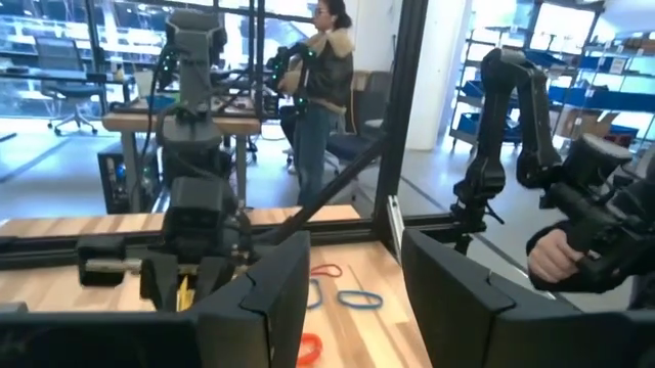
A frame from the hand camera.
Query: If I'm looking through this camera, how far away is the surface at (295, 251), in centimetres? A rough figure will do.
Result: 9 centimetres, roughly.
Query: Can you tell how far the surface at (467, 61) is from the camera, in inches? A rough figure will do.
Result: I'd estimate 176 inches.
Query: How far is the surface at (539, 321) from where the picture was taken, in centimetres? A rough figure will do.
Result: I'd estimate 5 centimetres.
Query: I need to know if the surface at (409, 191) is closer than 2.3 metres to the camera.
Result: No.
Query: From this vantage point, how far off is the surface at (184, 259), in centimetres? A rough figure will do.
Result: It's 32 centimetres away.
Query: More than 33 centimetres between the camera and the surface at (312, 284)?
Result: Yes.
